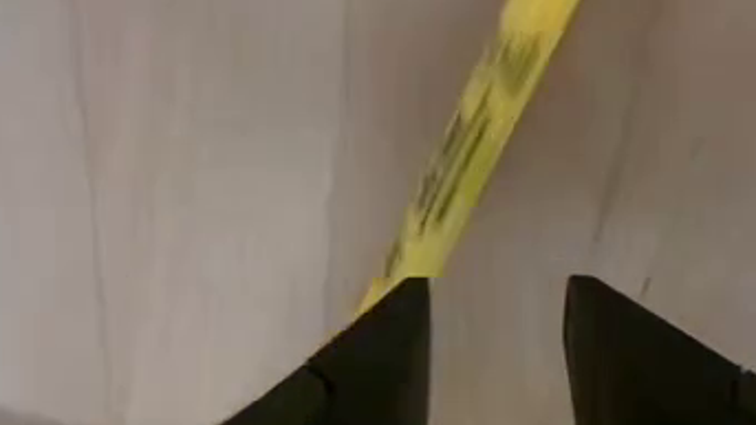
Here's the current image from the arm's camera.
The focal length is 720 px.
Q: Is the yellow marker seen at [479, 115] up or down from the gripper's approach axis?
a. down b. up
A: b. up
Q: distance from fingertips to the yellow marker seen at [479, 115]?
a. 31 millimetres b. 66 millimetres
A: a. 31 millimetres
